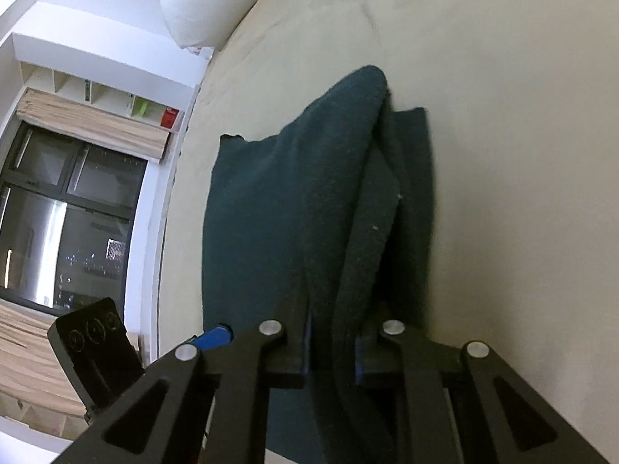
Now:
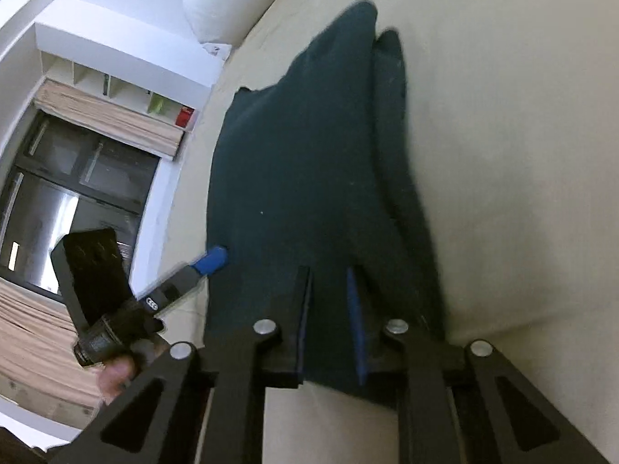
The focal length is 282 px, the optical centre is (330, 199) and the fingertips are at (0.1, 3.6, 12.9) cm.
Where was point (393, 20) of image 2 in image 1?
[405, 68]
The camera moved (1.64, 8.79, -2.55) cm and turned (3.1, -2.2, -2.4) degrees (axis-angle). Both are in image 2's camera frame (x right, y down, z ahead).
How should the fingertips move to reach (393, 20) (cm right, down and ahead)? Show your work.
Match in image 1: (405, 68)
Lens distortion: too large to triangulate
Estimated depth ~ 21.4 cm
Right of the camera ~ 5.7 cm
Down from the camera ~ -16.3 cm
Offset = (right, down, depth) - fingertips = (5.7, -16.3, 21.4) - (0.1, 3.6, 12.9) = (5.6, -19.9, 8.5) cm
Between the fingers? no
